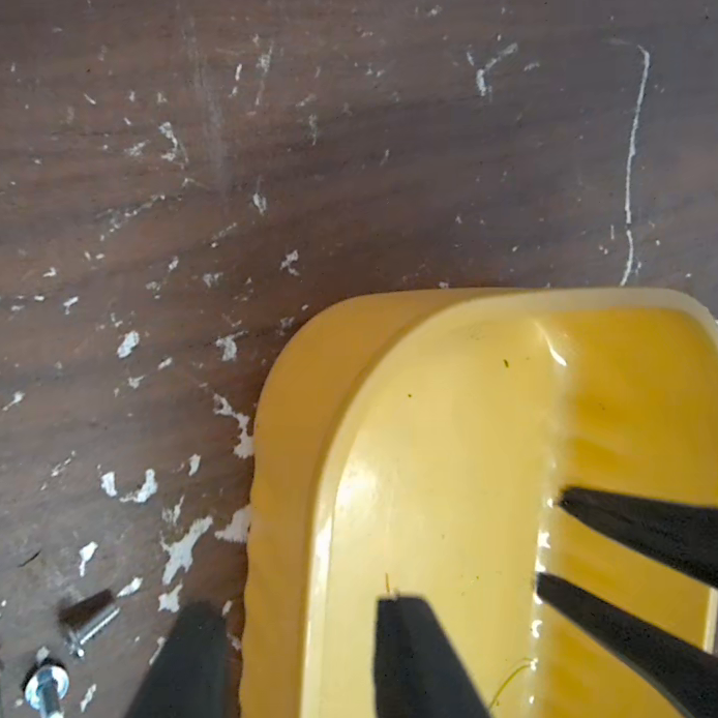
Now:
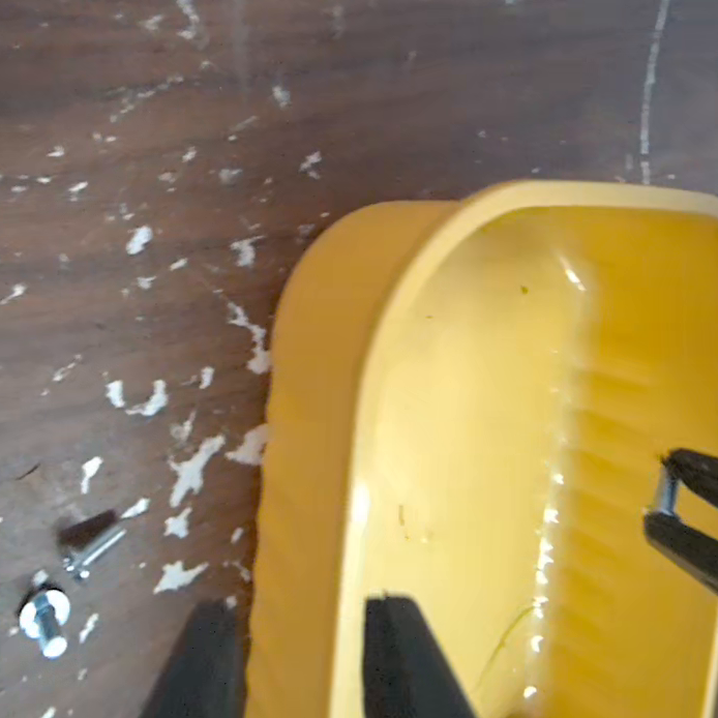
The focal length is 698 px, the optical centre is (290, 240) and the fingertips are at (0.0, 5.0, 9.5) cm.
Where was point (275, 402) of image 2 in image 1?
[257, 486]
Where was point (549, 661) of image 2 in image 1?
out of view
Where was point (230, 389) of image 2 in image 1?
[217, 474]
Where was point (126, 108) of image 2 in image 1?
[114, 227]
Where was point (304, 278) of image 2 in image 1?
[283, 371]
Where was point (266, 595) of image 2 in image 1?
[250, 664]
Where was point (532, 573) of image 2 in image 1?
[524, 633]
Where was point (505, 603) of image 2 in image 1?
[497, 662]
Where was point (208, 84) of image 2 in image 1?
[190, 199]
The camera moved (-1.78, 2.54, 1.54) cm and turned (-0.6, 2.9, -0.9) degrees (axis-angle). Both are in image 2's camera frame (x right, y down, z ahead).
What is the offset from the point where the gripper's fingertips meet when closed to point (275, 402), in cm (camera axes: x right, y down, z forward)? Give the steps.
In image 1: (257, 486)
Lens distortion: small, but non-square pixels can throw off triangulation
Depth ≈ 19.8 cm
Right of the camera ≈ -0.4 cm
Down from the camera ≈ 4.3 cm
Offset = (right, down, depth) − fingertips = (-0.4, 4.3, 19.8) − (0.0, 5.0, 9.5) = (-0.4, -0.7, 10.3) cm
Would closing now pinch that exact spot? no
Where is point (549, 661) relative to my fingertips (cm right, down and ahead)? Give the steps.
In image 1: out of view, so can't triangulate
Depth ≈ 28.1 cm
Right of the camera ≈ 10.4 cm
Down from the camera ≈ 15.9 cm
Offset = (right, down, depth) − fingertips = (10.4, 15.9, 28.1) − (0.0, 5.0, 9.5) = (10.4, 10.9, 18.6) cm
Would closing now pinch that exact spot? no
